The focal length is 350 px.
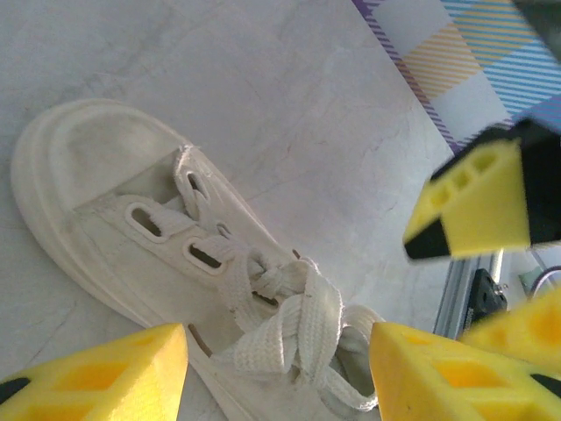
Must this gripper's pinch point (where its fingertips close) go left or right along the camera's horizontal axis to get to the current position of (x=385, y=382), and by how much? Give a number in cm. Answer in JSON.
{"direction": "right", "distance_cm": 2.6}

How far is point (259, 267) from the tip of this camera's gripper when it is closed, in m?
0.068

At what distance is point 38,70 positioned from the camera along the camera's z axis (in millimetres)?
201

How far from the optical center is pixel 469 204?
15.2 cm

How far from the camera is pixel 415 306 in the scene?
35.7 centimetres

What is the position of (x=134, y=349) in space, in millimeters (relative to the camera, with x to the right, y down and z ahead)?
(-31, 30, 75)

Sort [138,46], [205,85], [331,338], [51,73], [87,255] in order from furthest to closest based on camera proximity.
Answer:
[205,85] > [138,46] > [51,73] > [87,255] > [331,338]

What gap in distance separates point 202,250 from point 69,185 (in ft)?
0.213

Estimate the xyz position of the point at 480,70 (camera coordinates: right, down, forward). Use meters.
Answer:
(0.313, -0.215, 0.519)

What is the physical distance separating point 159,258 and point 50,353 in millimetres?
71

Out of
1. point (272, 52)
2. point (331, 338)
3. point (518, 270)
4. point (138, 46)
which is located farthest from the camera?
point (518, 270)

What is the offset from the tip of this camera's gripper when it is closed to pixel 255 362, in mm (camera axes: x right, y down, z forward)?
(-8, 18, 28)

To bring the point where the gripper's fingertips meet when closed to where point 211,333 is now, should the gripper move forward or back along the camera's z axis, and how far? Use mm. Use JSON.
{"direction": "forward", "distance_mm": 70}

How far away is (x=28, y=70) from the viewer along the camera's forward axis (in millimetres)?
198

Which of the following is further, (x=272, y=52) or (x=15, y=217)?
(x=272, y=52)

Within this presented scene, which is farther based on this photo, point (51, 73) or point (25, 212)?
point (51, 73)

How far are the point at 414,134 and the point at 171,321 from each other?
43.1 cm

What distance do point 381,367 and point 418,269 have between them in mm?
326

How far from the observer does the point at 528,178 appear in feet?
0.479

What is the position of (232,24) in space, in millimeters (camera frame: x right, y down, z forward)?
(-40, -173, 318)

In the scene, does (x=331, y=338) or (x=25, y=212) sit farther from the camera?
(x=25, y=212)

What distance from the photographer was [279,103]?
0.324 metres

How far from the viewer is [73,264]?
157 millimetres

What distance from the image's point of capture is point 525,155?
0.141 metres

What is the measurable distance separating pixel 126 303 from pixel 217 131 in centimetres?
15.4

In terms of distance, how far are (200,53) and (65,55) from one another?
0.103 m

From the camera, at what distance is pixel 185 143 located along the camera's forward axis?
0.637 ft
